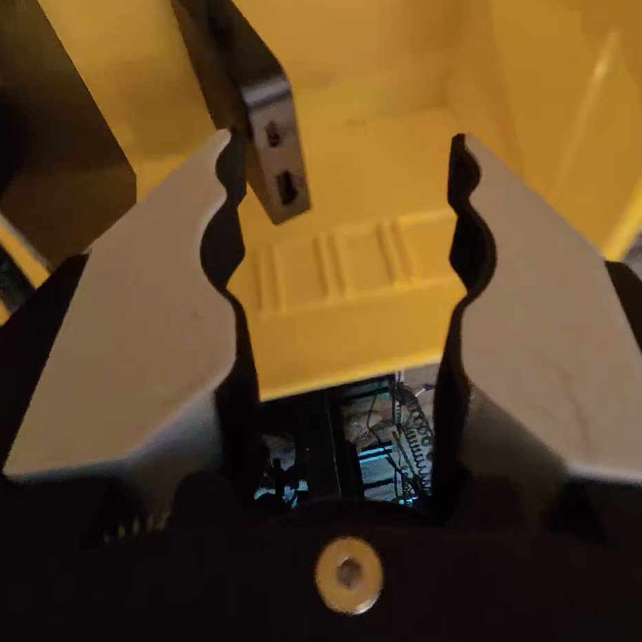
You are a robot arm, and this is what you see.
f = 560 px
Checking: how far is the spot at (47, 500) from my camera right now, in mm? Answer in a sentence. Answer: In camera coordinates, the spot at (47, 500) has a depth of 66mm.
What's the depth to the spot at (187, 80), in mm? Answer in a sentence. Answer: The spot at (187, 80) lies at roughly 185mm from the camera.
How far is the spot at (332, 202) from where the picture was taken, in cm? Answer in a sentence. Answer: From where the picture was taken, the spot at (332, 202) is about 21cm away.
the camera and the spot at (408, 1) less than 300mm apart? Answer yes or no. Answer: Yes.
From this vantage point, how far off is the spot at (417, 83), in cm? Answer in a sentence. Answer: Measured from the camera, the spot at (417, 83) is 20cm away.
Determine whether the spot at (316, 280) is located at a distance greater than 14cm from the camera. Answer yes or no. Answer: Yes.
